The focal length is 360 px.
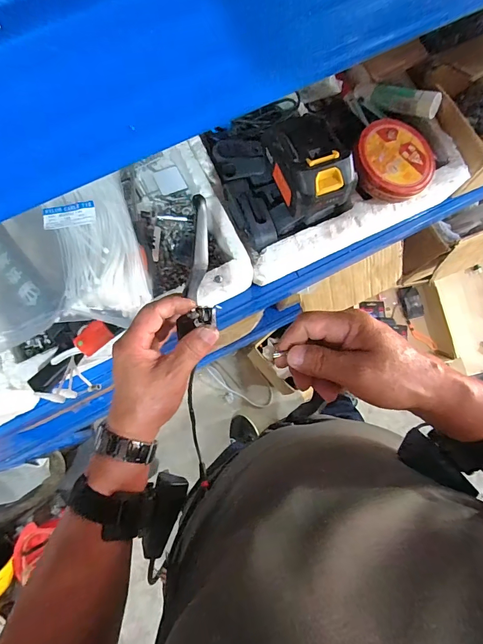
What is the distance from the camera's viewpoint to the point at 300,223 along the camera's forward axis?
0.448 metres

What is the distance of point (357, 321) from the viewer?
0.925 ft

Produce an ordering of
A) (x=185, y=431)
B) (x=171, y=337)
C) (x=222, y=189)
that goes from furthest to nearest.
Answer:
(x=185, y=431) > (x=222, y=189) > (x=171, y=337)

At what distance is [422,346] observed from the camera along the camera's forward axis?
52.15 inches

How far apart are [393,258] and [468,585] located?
0.567 metres

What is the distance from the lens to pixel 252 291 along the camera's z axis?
0.504 m

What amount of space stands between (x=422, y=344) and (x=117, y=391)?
4.181ft

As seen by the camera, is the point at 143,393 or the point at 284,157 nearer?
the point at 143,393

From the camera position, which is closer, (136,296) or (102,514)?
(102,514)

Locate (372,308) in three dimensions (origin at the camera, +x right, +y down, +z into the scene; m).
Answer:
(0.500, -0.051, 1.367)

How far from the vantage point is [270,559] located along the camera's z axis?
21.3 cm

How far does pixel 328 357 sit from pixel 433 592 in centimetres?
15.2

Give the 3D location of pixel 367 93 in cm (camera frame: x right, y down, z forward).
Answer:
(17.0, -31.0, 48.3)

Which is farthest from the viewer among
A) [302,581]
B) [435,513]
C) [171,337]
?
[171,337]

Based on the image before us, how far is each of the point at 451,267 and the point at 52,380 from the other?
748mm

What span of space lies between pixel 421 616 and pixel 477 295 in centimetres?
147.5

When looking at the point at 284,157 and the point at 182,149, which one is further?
the point at 182,149

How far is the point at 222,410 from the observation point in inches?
50.97

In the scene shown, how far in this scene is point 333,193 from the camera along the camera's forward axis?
400 millimetres

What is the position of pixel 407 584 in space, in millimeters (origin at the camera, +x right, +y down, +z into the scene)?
(85, 134, 183)

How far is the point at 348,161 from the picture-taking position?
38.6cm

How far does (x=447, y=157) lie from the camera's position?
46.3 cm

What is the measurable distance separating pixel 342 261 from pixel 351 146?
15.1 cm
